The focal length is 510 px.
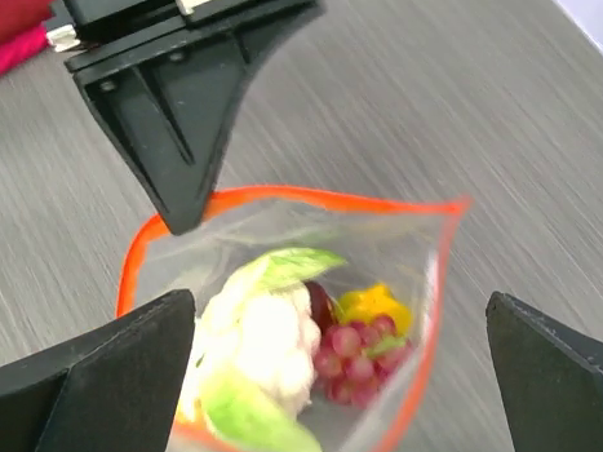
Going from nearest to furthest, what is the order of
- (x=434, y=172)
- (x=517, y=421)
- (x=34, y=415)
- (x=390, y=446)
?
(x=34, y=415) → (x=517, y=421) → (x=390, y=446) → (x=434, y=172)

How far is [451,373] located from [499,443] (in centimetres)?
7.1

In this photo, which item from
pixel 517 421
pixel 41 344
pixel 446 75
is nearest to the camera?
pixel 517 421

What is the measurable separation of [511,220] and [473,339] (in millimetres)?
129

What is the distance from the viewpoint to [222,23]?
19.9cm

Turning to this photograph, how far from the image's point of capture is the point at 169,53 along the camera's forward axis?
0.205m

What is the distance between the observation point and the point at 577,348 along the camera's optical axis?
94mm

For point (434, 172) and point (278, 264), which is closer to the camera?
point (278, 264)

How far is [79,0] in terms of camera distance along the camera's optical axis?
182 millimetres

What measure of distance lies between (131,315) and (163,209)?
4.66 inches

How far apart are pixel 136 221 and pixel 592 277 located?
44.5 centimetres

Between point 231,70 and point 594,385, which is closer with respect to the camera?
point 594,385

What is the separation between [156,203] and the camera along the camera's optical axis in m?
0.234

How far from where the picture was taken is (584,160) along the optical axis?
515mm

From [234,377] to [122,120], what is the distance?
15.0 centimetres

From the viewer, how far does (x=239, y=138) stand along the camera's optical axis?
1.718 feet

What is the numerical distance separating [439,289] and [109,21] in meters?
0.366

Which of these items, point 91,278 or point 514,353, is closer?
point 514,353

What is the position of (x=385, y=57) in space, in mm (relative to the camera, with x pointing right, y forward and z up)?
(93, 559, 186)

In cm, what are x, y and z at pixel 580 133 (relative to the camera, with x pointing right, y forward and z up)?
(30.3, 52.6, 10.1)

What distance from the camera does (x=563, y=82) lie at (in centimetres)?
54.9

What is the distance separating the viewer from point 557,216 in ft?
1.619

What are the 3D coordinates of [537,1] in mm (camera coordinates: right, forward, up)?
(283, 587, 269)
